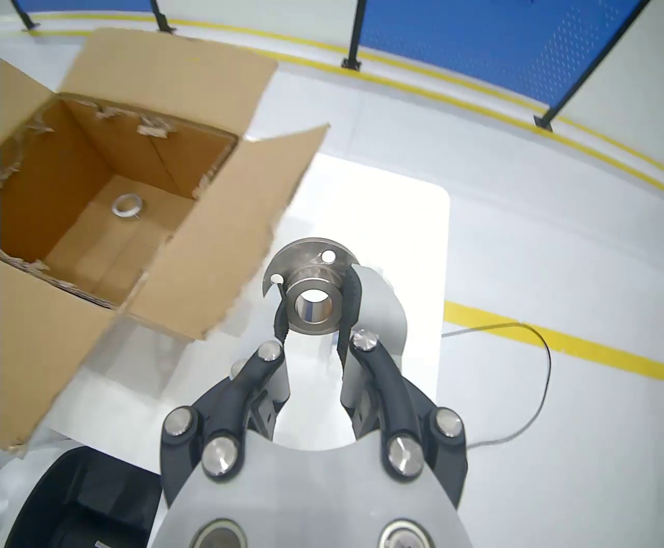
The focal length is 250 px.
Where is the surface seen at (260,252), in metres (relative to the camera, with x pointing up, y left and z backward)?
(0.019, 0.054, -0.215)

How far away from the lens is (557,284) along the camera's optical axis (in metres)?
1.147

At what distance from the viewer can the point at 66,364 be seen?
18.6 centimetres

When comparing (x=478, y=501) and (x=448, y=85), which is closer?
(x=478, y=501)

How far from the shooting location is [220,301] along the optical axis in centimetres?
20.8

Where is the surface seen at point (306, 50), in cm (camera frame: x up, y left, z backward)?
(163.6, 12.3, -172.9)

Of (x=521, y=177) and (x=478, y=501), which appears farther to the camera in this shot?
(x=521, y=177)

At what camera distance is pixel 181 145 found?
1.135 ft

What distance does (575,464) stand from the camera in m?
0.836

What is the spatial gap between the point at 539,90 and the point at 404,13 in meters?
1.062

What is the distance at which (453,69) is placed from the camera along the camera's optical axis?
1631 millimetres

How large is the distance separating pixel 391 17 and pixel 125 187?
6.487 ft

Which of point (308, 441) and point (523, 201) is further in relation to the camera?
point (523, 201)

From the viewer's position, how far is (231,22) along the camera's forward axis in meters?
1.685

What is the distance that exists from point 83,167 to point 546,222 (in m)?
1.863

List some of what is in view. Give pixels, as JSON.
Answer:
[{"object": "flanged metal bushing", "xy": [303, 258]}]

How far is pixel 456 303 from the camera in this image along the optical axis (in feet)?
3.434

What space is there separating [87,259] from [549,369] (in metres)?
1.472
